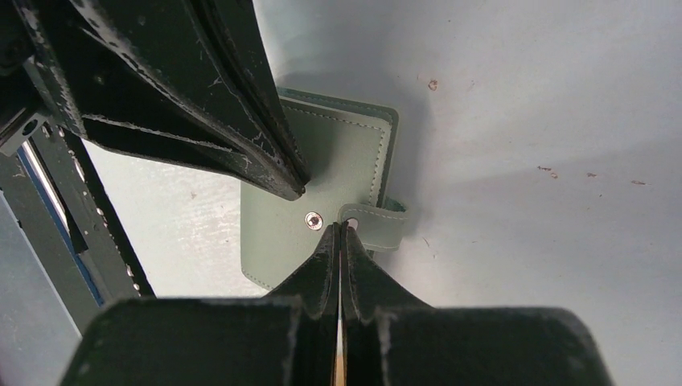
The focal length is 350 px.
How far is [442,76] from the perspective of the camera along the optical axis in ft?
0.470

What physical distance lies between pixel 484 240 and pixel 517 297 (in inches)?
1.29

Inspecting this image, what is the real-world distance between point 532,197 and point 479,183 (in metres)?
0.022

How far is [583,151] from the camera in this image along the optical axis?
133 millimetres

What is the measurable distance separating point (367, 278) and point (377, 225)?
0.063 meters

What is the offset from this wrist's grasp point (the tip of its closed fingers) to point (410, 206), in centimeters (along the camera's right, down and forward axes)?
(3.4, -1.1, 1.8)

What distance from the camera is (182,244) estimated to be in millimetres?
244

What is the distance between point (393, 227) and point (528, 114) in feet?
0.231

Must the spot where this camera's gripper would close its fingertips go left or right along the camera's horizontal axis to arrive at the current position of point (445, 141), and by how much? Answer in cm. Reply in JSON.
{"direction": "right", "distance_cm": 4.6}

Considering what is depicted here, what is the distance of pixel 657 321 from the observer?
0.142 m

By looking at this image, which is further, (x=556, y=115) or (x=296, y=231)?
(x=296, y=231)

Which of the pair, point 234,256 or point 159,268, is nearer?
point 234,256

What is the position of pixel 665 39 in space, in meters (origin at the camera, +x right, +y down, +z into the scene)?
(0.106, -0.051, 0.114)

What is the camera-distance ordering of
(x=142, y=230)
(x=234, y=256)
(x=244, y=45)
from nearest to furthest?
(x=244, y=45) < (x=234, y=256) < (x=142, y=230)

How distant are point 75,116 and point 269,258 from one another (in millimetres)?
107

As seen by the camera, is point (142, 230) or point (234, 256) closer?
point (234, 256)

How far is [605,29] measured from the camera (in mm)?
118

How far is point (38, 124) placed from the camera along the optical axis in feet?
0.352

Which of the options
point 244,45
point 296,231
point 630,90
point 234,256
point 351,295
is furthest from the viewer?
point 234,256

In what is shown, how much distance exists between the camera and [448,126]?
149 mm

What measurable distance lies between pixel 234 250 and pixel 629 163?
0.208 metres

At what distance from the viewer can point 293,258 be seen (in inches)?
6.88

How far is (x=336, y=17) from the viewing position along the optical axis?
152mm

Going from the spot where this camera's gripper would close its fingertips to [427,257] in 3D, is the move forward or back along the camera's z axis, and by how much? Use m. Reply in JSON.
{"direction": "forward", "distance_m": 0.024}

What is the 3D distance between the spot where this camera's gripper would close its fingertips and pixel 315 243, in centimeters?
2.1

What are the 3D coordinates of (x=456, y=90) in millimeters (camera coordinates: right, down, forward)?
(46, -42, 143)

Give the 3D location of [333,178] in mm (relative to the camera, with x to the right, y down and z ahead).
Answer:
(-5, -7, 151)
